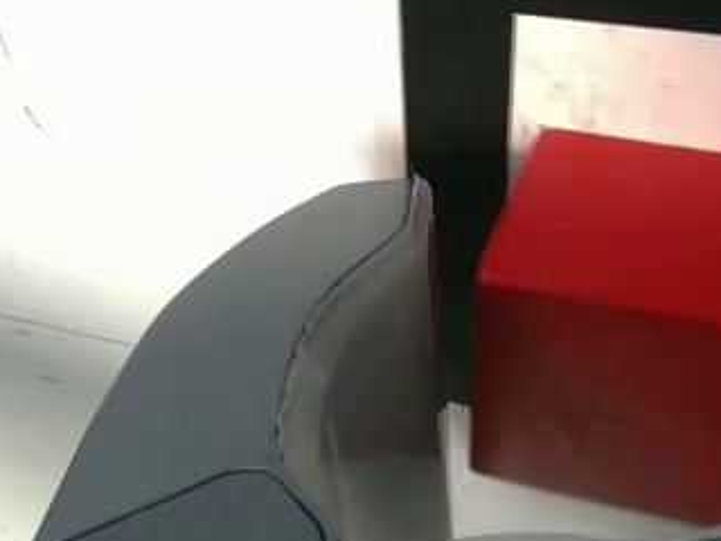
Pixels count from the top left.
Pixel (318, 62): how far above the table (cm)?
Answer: 0.0
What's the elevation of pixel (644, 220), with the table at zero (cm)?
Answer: 2.0
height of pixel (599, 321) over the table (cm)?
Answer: 3.8
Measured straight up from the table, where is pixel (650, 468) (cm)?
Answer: 4.0
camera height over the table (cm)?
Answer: 12.1
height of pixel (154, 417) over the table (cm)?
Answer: 7.6
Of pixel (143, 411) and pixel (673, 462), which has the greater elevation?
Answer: pixel (143, 411)
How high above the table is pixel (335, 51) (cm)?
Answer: 0.0
